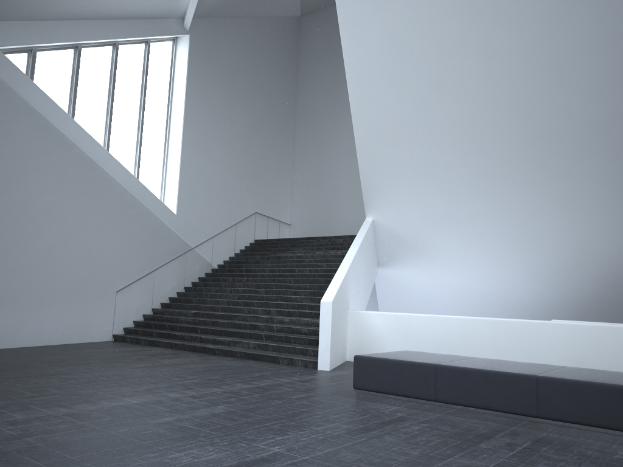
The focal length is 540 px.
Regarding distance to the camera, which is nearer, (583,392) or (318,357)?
(583,392)

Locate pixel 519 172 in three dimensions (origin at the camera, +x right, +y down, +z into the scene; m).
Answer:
(4.40, -1.29, 11.40)

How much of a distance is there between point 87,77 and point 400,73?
322 inches

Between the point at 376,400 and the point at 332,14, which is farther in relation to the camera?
the point at 332,14

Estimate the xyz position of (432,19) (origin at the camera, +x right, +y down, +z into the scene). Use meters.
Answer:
(2.27, -4.01, 10.08)

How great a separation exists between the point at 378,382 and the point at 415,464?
2.56m

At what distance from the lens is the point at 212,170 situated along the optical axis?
18.5 metres

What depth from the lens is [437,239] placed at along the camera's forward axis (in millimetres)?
14662

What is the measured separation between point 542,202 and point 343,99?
1358 cm

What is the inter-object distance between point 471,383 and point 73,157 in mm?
10640

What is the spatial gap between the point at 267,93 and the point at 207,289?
9.84 m

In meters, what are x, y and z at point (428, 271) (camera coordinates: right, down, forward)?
(3.47, 1.13, 15.98)

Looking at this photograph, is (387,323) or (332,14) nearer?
(387,323)

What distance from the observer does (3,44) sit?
439 inches

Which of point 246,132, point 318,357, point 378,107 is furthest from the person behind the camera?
point 246,132

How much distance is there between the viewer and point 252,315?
1303 centimetres

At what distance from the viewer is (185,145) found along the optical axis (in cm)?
1709

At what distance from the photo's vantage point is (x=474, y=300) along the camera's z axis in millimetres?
15643

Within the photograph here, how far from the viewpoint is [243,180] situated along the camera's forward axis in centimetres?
2053

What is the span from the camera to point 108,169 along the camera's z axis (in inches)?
548

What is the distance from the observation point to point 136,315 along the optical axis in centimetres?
1489

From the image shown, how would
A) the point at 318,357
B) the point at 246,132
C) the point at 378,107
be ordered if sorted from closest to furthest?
the point at 318,357 < the point at 378,107 < the point at 246,132

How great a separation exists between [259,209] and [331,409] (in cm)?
1593
